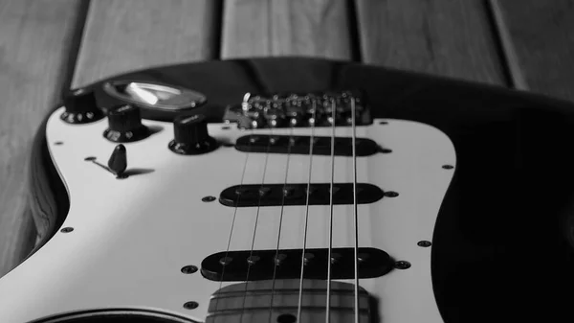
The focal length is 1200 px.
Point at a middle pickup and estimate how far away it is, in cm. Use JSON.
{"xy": [299, 195], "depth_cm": 51.7}
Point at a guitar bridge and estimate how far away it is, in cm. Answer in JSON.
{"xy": [300, 109], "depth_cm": 60.5}
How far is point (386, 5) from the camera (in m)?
0.755
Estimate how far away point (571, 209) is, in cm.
50.1
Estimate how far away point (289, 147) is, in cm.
57.0
